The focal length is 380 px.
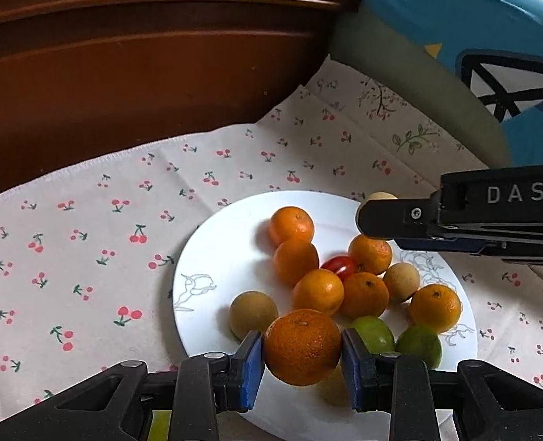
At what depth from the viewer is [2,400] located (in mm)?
152

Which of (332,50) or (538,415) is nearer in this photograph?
(538,415)

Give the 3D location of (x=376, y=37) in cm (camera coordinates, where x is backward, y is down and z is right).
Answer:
(-35.0, -19.0, 10.4)

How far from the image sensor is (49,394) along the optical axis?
16.4 cm

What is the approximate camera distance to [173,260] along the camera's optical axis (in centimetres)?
25.3

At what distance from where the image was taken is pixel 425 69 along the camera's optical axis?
12.23 inches

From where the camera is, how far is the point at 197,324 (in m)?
0.205

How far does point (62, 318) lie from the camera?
200mm

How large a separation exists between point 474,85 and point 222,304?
260 millimetres

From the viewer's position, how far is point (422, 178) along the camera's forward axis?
32.4cm

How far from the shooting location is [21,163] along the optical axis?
0.301 m

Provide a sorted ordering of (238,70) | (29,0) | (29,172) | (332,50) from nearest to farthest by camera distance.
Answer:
1. (29,0)
2. (29,172)
3. (238,70)
4. (332,50)

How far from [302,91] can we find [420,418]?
14.88 inches

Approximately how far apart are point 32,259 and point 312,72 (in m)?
0.342

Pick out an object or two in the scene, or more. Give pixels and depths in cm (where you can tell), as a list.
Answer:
- cherry-print tablecloth (50, 263): 22.6 cm
- mandarin (301, 346): 13.1 cm
- dark wooden cabinet (100, 63): 28.7 cm
- blue cushion (483, 48): 25.6 cm
- white plate (213, 263): 24.2 cm
- red cherry tomato (338, 266)

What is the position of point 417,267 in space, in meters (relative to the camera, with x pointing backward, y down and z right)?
(-0.277, 0.036, 0.112)

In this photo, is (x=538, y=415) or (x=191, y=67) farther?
(x=191, y=67)

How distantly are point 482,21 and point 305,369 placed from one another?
0.298 m
